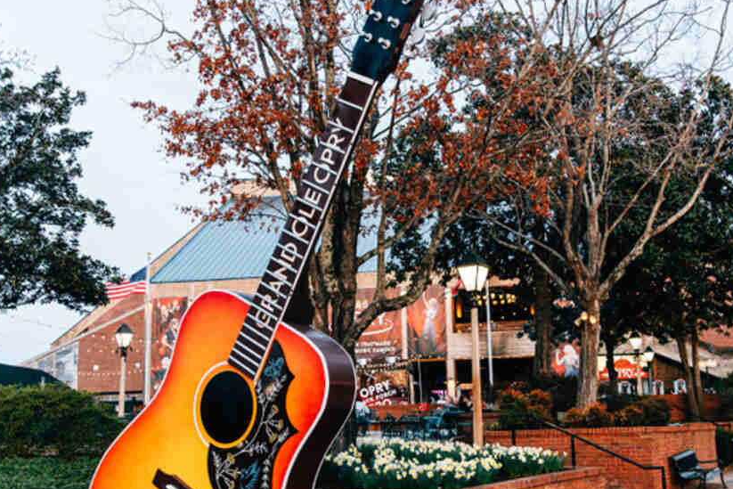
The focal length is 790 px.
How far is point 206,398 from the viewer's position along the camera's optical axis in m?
7.10

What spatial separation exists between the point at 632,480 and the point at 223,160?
8.80 metres

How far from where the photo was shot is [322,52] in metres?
9.90

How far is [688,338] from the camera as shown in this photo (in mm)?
34264

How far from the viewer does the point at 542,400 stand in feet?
53.2

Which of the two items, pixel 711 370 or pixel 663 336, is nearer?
pixel 663 336

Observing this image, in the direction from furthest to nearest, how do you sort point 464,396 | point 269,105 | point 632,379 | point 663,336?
point 632,379
point 464,396
point 663,336
point 269,105

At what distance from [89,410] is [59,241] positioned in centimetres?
1503

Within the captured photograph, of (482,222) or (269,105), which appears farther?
(482,222)

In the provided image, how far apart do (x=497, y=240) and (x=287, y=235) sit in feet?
42.5

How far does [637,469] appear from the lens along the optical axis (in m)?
13.3

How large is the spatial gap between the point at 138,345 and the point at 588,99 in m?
41.4

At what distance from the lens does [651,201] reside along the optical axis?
2202 centimetres

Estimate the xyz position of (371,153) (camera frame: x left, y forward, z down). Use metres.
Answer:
(-0.07, 9.87, -1.11)

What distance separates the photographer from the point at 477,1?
10434mm

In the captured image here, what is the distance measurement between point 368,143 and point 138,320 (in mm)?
45728

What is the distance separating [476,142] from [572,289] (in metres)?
10.3

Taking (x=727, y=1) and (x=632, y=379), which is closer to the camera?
(x=727, y=1)

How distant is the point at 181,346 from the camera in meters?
7.49

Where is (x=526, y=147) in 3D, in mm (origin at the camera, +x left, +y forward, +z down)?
(-2283, 11247, -1377)

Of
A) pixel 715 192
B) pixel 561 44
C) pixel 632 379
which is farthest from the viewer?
pixel 632 379

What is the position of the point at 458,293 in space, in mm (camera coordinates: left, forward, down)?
(-3912, 33501, 2084)

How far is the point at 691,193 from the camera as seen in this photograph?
2168 centimetres
